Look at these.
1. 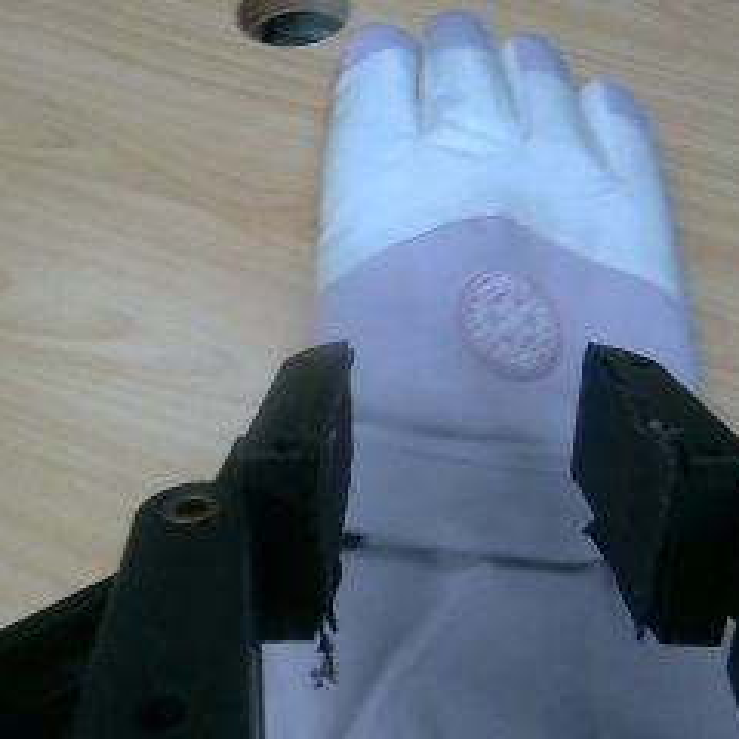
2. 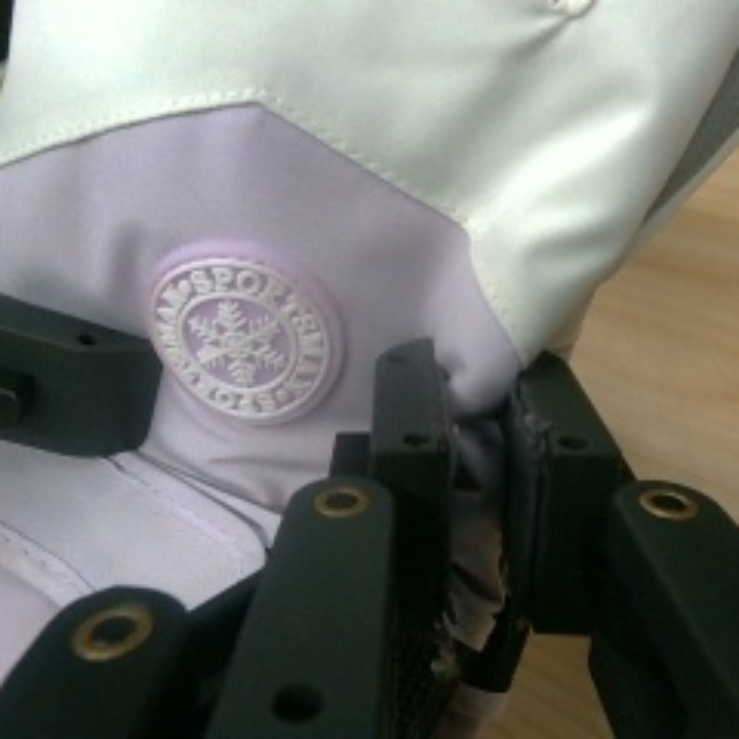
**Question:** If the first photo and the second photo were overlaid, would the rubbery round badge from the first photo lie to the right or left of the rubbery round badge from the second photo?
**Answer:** right

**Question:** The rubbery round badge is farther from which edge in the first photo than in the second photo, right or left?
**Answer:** left

